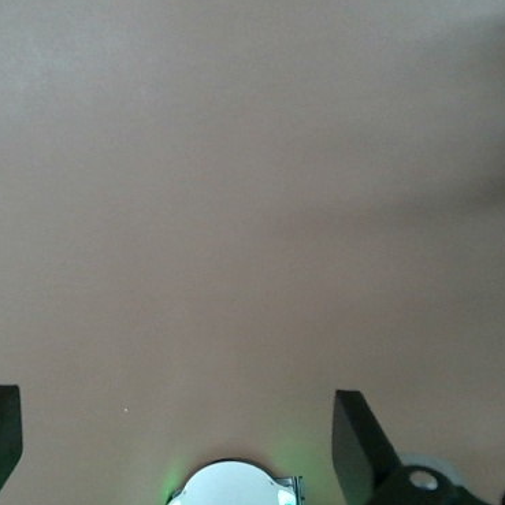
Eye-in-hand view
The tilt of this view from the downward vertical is 18°.
